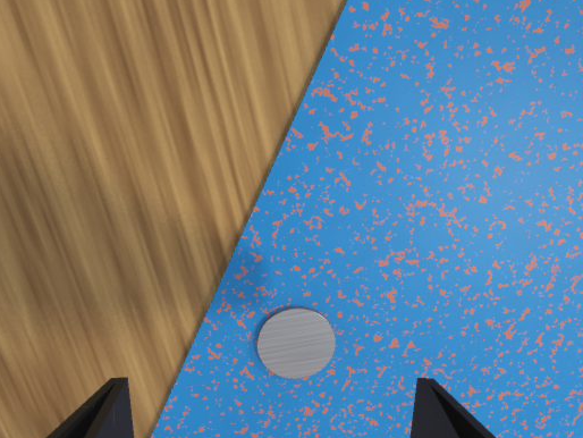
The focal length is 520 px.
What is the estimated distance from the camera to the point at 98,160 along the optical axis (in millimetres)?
148

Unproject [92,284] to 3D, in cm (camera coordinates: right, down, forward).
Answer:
(-6.1, 2.0, 15.8)

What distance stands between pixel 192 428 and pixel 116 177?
0.087m

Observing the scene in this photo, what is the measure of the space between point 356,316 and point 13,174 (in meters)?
0.111

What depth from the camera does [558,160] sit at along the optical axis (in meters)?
0.156

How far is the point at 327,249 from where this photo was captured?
6.23 inches

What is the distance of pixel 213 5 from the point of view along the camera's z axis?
139 millimetres

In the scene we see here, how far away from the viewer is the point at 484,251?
0.162m

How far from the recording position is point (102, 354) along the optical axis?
165 mm

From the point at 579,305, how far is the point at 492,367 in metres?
0.034

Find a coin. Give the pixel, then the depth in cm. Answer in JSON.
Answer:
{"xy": [296, 342], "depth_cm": 16.4}

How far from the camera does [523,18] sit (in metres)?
0.144

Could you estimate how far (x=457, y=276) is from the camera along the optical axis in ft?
0.537

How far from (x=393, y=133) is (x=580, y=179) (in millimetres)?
60

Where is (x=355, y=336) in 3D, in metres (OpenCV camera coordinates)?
(0.021, 0.038, 0.167)
